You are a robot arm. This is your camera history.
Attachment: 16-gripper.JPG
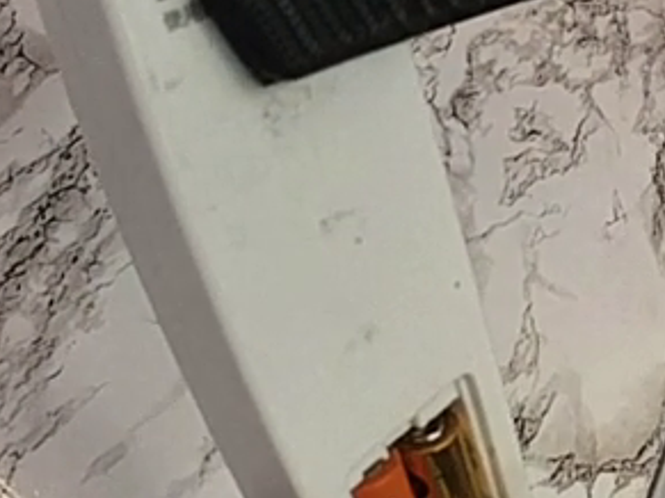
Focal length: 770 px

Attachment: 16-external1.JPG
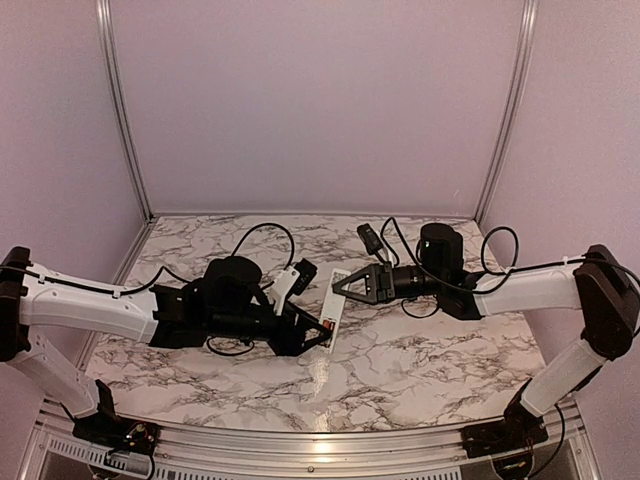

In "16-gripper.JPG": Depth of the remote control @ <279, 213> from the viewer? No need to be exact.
8 cm
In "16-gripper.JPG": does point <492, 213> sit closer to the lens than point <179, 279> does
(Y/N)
N
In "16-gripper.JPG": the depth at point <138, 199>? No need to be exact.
7 cm
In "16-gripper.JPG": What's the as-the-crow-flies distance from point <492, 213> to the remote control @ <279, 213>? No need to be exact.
28 cm
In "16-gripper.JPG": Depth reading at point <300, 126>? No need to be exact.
8 cm
